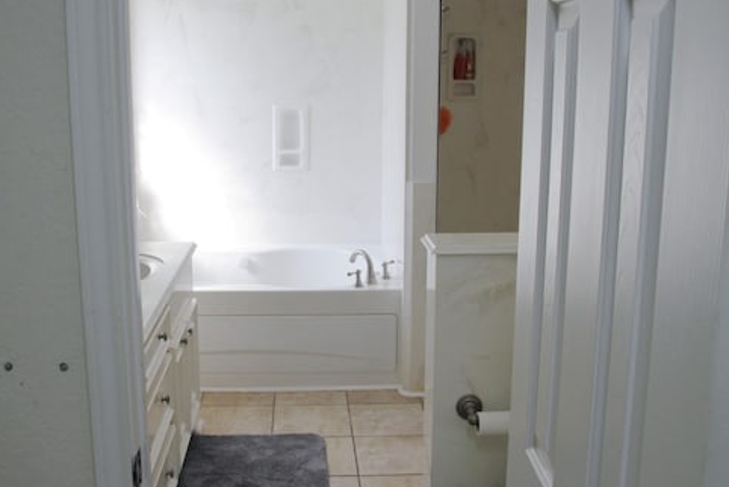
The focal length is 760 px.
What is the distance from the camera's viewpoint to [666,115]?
2.38ft

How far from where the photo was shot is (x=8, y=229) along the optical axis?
0.95 metres

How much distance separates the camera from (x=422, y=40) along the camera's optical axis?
3.23 meters

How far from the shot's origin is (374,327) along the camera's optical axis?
11.8ft

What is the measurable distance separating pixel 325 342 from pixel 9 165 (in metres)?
2.76

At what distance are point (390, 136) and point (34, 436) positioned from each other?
10.3ft

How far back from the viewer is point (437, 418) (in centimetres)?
202

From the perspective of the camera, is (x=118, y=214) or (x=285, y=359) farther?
(x=285, y=359)

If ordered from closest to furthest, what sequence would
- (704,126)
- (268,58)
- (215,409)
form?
(704,126) < (215,409) < (268,58)

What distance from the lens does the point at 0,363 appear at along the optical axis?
100 cm

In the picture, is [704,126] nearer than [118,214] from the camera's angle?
Yes

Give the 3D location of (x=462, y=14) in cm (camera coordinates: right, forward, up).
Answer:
(50, 392, 119)

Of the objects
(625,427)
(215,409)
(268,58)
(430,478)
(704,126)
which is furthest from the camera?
(268,58)

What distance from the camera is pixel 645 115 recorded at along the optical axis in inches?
30.0

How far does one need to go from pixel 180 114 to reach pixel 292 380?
1.68 metres

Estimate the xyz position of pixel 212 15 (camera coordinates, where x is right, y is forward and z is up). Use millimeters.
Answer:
(-850, 4151, 1274)

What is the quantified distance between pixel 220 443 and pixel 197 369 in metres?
0.31

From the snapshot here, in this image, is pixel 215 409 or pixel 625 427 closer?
pixel 625 427

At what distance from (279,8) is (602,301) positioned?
3.63 m

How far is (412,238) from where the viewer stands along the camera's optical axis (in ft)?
11.3

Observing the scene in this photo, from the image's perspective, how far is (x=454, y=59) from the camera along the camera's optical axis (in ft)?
13.1

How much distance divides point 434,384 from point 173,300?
95 cm

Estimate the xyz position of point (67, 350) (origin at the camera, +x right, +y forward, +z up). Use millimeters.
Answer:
(-397, 995, -143)
